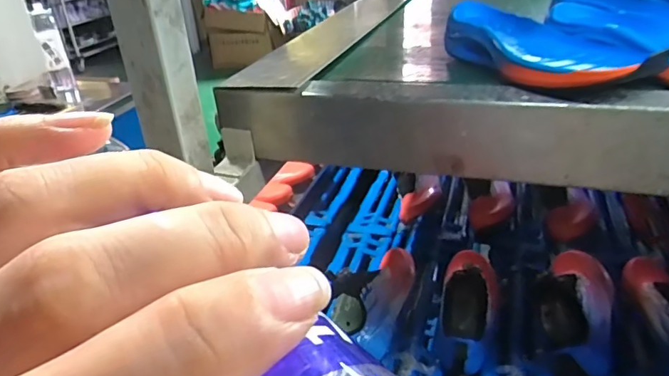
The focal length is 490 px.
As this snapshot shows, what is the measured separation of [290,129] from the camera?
51.3 cm

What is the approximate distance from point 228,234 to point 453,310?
643mm

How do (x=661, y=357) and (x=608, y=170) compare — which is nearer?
(x=608, y=170)

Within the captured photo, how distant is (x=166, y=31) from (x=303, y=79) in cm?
16.7

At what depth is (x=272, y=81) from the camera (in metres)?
0.513

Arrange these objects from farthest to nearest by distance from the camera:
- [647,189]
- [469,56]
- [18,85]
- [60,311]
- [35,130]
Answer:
[18,85] → [469,56] → [647,189] → [35,130] → [60,311]

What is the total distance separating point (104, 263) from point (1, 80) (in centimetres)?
214.2

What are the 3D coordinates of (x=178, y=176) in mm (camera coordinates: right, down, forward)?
(-34, -2, 105)

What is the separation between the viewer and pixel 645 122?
1.349 feet

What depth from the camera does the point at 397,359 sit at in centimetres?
70.4

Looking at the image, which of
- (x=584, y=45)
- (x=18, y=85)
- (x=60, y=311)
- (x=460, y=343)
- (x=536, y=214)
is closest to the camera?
(x=60, y=311)

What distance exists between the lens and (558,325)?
2.246 ft

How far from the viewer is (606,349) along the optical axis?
2.187 feet

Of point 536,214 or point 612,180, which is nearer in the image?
point 612,180

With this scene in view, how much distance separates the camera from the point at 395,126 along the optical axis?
0.475m

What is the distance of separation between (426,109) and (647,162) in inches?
7.21

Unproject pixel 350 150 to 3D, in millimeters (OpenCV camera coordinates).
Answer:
(15, -39, 511)

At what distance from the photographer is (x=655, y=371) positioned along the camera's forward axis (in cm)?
66.8

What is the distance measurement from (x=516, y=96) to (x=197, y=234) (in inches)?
16.32

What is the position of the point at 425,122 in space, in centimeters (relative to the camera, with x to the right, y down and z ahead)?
(8.4, -6.1, 46.3)

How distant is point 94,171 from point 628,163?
0.445 m

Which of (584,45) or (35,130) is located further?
(584,45)

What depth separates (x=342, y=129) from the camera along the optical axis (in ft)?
1.642
